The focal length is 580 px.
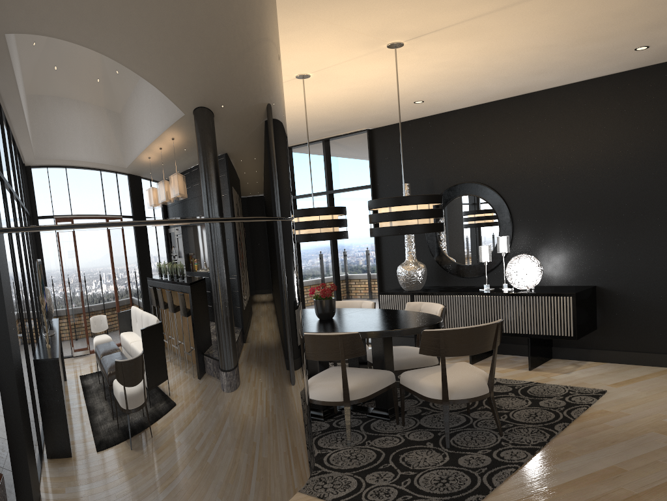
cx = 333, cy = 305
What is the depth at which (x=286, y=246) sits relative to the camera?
1241 millimetres

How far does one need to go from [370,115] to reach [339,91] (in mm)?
1255

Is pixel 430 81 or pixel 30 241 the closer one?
pixel 30 241

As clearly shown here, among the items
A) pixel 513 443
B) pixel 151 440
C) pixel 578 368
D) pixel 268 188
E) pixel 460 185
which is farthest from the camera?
pixel 460 185

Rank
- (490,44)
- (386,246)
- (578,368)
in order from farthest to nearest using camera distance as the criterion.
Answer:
(386,246), (578,368), (490,44)

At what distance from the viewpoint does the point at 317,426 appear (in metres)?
4.39

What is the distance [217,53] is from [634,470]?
10.7 feet

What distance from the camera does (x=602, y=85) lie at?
5.39m

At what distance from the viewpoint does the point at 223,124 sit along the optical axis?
3.45 feet

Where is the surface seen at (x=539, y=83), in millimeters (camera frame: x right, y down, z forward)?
(1953, -2112, 5465)

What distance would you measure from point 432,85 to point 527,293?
2138mm

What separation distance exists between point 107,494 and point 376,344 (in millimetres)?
3564

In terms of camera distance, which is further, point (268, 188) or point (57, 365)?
point (268, 188)

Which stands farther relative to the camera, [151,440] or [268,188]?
[268,188]

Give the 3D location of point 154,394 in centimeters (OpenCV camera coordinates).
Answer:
(-30, 15, 97)

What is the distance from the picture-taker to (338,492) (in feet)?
10.6

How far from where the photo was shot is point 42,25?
85 cm

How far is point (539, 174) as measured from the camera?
19.3 feet

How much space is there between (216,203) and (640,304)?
212 inches

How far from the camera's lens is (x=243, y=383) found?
3.61ft

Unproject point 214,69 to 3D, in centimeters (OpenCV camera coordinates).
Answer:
(-21, -42, 103)

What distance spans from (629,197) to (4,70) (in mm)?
5618

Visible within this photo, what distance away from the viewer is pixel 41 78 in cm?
85
